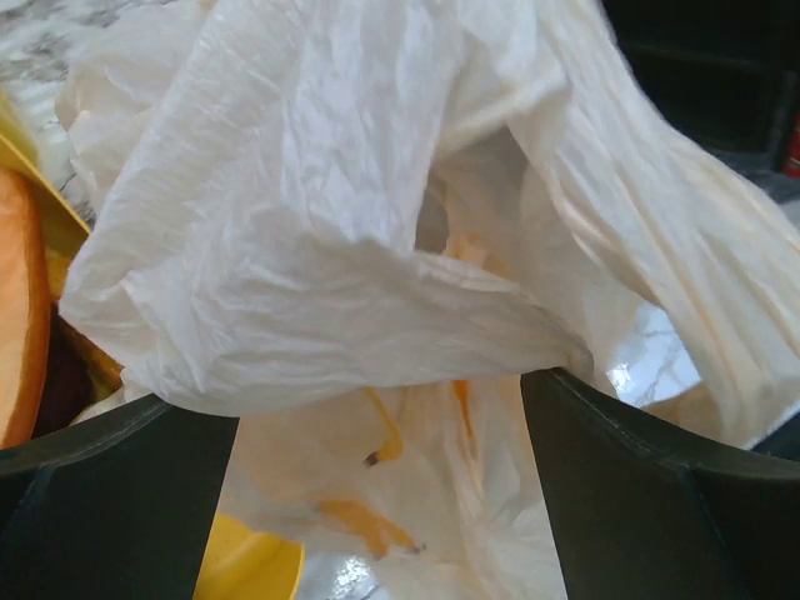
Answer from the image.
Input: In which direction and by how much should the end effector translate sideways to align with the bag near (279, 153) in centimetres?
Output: left: 1.8
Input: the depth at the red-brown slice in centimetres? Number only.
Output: 25.9
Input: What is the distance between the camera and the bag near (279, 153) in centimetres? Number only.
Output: 9.6
